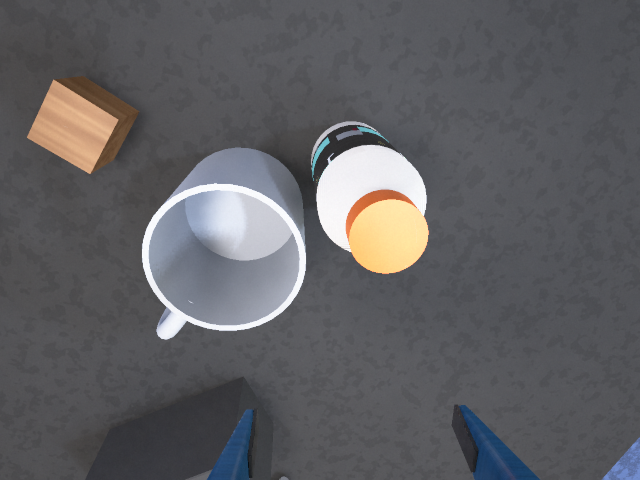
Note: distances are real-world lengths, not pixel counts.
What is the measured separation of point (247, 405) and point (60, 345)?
14.2 centimetres

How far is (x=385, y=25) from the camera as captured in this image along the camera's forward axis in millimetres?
260

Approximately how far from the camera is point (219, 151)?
280mm

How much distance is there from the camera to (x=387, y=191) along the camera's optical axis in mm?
174

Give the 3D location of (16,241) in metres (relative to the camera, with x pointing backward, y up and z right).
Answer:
(-0.298, -0.001, -0.199)

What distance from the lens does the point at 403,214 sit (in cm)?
16.8

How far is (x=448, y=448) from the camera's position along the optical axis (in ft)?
1.275

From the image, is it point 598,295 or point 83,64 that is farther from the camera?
point 598,295

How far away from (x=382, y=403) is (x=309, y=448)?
7.4 cm

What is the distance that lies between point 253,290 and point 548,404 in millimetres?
274

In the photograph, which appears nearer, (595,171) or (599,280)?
(595,171)

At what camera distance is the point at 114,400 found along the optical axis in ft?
1.152

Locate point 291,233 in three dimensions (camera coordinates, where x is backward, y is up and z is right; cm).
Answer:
(-30.1, 0.4, -1.9)

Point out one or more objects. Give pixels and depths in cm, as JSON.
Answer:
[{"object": "bottle", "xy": [369, 197], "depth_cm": 17.3}, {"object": "mug", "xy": [227, 244], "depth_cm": 30.2}, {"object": "cube", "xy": [82, 123], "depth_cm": 23.8}]

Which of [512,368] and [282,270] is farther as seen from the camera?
[512,368]

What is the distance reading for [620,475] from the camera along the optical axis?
149.5cm

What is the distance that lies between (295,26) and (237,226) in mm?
125

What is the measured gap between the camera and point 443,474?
40.0 centimetres
